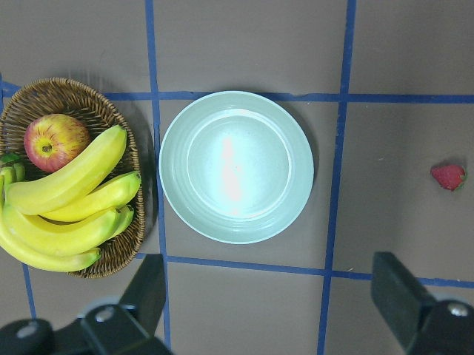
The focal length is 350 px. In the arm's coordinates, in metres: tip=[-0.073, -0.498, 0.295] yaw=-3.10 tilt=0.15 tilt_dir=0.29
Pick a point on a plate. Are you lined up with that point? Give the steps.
Plate: pixel (235, 166)
Where the gripper would land: (289, 152)
Gap right in the picture ≈ -0.070 m
Gap up in the picture ≈ -0.019 m
Picture right, in the arm's axes = (cos(yaw), sin(yaw)) = (cos(-3.10), sin(-3.10)) = (-0.999, -0.042)
Picture up, in the arm's axes = (-sin(yaw), cos(yaw)) = (0.042, -0.999)
Move = gap right * picture right + gap up * picture up = -0.070 * (-0.999, -0.042) + (-0.019) * (0.042, -0.999) = (0.069, 0.022) m
Target = tip + move = (-0.073, -0.498) + (0.069, 0.022) = (-0.004, -0.476) m
Distance to move = sqrt(0.069^2 + 0.022^2) = 0.072 m
Lined up (within 0.02 m)? 0.072 >= 0.02, so no
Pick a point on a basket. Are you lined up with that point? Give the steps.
Basket: pixel (53, 95)
Where the gripper would land: (289, 152)
Gap right in the picture ≈ -0.305 m
Gap up in the picture ≈ 0.075 m
Picture right, in the arm's axes = (cos(yaw), sin(yaw)) = (cos(-3.10), sin(-3.10)) = (-0.999, -0.042)
Picture up, in the arm's axes = (-sin(yaw), cos(yaw)) = (0.042, -0.999)
Move = gap right * picture right + gap up * picture up = -0.305 * (-0.999, -0.042) + 0.075 * (0.042, -0.999) = (0.308, -0.062) m
Target = tip + move = (-0.073, -0.498) + (0.308, -0.062) = (0.235, -0.560) m
Distance to move = sqrt(0.308^2 + (-0.062)^2) = 0.314 m
Lined up (within 0.02 m)? 0.314 >= 0.02, so no
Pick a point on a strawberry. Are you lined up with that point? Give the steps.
Strawberry: pixel (452, 175)
Where the gripper would land: (289, 152)
Gap right in the picture ≈ 0.184 m
Gap up in the picture ≈ -0.023 m
Picture right, in the arm's axes = (cos(yaw), sin(yaw)) = (cos(-3.10), sin(-3.10)) = (-0.999, -0.042)
Picture up, in the arm's axes = (-sin(yaw), cos(yaw)) = (0.042, -0.999)
Move = gap right * picture right + gap up * picture up = 0.184 * (-0.999, -0.042) + (-0.023) * (0.042, -0.999) = (-0.185, 0.015) m
Target = tip + move = (-0.073, -0.498) + (-0.185, 0.015) = (-0.258, -0.483) m
Distance to move = sqrt((-0.185)^2 + 0.015^2) = 0.186 m
Lined up (within 0.02 m)? 0.186 >= 0.02, so no
